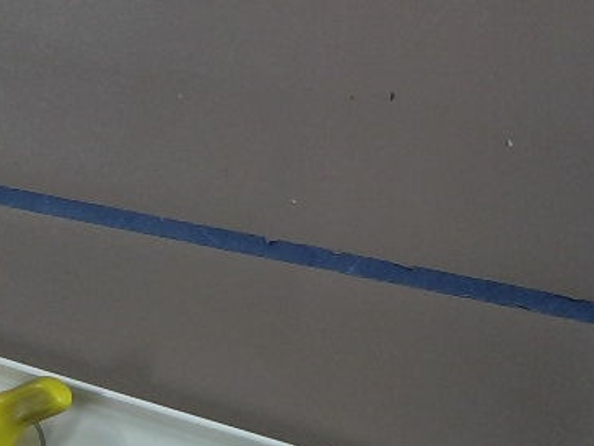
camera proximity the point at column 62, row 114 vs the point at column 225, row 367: The point at column 225, row 367.
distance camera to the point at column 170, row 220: 0.37 m.
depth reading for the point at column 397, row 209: 0.35 m.
